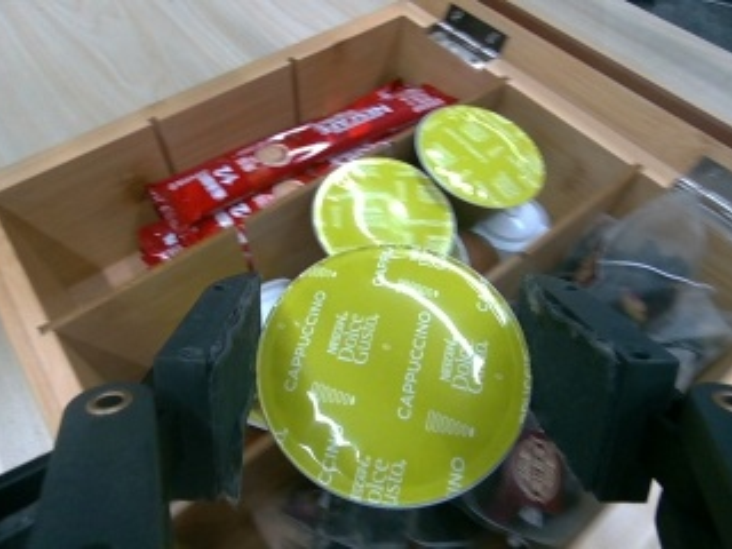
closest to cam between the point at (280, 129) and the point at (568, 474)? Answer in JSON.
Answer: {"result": "point at (568, 474)"}
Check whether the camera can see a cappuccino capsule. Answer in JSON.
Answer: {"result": true}
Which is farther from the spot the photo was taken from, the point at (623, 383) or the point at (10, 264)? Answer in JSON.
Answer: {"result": "point at (10, 264)"}
